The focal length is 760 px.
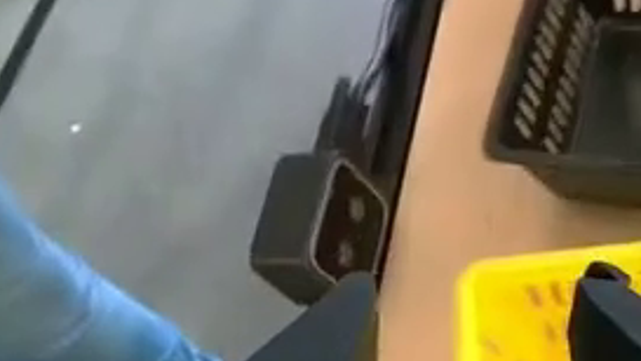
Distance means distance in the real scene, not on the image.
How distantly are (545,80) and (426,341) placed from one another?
0.354ft

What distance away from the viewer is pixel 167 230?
141.1cm

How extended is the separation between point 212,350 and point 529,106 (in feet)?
3.44

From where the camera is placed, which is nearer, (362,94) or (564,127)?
(564,127)

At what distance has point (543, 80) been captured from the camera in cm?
28.0

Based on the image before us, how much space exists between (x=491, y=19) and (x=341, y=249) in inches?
5.48

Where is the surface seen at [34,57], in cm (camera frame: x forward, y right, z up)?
(184.9, -65.8, 28.8)

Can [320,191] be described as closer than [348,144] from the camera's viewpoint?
Yes

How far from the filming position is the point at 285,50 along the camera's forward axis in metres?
1.50

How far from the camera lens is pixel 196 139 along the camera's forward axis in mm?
1486

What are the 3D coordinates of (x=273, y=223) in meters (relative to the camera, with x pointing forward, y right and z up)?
(0.270, -0.015, -0.015)

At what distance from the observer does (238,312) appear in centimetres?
126.1

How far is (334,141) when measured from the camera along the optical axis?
30.3 centimetres

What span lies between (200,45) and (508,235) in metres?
1.40

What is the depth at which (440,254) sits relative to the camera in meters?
0.30

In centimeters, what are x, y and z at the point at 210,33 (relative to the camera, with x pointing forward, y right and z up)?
(161.8, -22.4, 30.6)

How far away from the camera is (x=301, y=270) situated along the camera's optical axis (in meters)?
0.26

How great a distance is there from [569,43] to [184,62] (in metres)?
1.39

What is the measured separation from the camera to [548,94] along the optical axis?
281 mm

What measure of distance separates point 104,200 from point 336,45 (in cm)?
53.6
